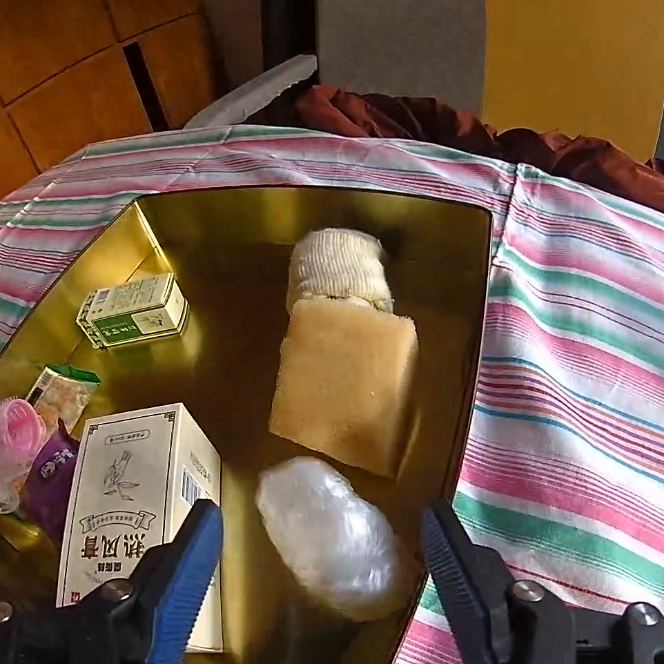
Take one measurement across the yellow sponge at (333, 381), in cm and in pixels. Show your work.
Physical size ≈ 5.9 cm
Opposite edges: (279, 370), (408, 397)
Apparent size = sqrt((408 - 279)^2 + (397 - 370)^2) = 132 px
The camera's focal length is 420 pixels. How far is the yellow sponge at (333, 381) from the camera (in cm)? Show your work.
Distance from the camera = focal length * physical size / apparent size = 420 * 5.9 / 132 = 18.8 cm
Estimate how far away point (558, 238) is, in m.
0.279
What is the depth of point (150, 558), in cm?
8.9
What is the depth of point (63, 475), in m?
0.184
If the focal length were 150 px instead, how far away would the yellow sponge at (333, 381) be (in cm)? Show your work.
Distance from the camera = focal length * physical size / apparent size = 150 * 5.9 / 132 = 6.7 cm
